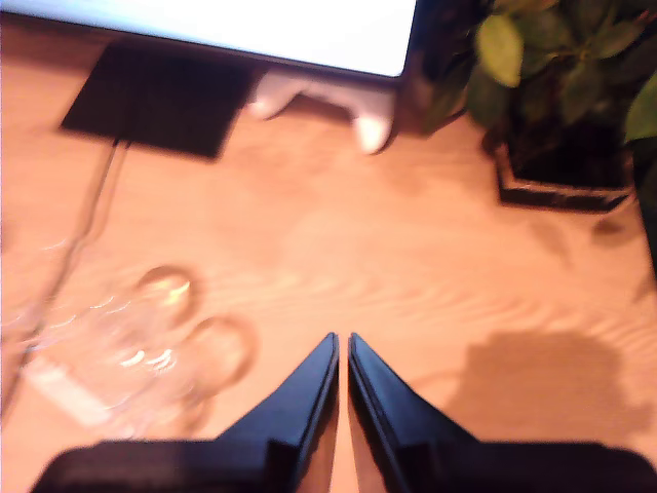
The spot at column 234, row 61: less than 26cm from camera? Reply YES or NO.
NO
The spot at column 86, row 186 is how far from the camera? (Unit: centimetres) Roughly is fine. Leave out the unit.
50
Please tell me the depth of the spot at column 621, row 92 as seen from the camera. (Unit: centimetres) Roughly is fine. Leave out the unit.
38
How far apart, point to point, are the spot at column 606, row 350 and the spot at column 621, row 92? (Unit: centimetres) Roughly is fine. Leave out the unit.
22
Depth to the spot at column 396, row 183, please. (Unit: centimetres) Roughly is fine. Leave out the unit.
51
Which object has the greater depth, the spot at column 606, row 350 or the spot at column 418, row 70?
spot at column 418, row 70
